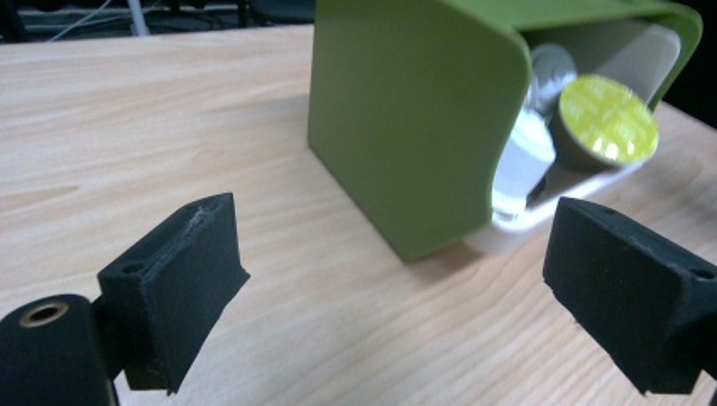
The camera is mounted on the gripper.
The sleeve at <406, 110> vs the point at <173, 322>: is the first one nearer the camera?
Nope
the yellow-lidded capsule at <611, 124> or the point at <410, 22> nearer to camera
point at <410, 22>
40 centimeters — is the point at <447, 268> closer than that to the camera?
Yep
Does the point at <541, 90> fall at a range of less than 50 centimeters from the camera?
Yep
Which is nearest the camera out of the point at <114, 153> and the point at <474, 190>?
point at <474, 190>
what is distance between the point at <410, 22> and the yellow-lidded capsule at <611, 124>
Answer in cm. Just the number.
11.6
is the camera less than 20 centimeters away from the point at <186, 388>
Yep
